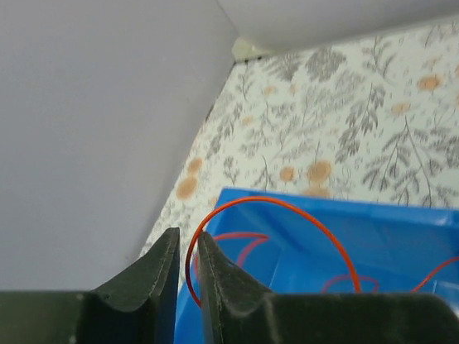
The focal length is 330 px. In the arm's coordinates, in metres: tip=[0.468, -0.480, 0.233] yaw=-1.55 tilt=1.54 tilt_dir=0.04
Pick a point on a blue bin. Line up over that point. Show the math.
Blue bin: pixel (395, 244)
Where the gripper would land: (331, 335)
Error right in the image ≈ 0.075 m
Error up in the image ≈ 0.033 m
Image right, in the arm's axes = (cos(yaw), sin(yaw)) = (cos(-1.55), sin(-1.55)) = (0.021, -1.000)
Image up, in the arm's axes = (-sin(yaw), cos(yaw)) = (1.000, 0.021)
Move = error right * image right + error up * image up = 0.075 * (0.021, -1.000) + 0.033 * (1.000, 0.021) = (0.035, -0.074) m
Goal = tip + move = (0.468, -0.480) + (0.035, -0.074) = (0.503, -0.554) m
Distance to move = sqrt(0.035^2 + (-0.074)^2) = 0.082 m
Lined up before moving (within 0.02 m)? 0.082 >= 0.02, so no
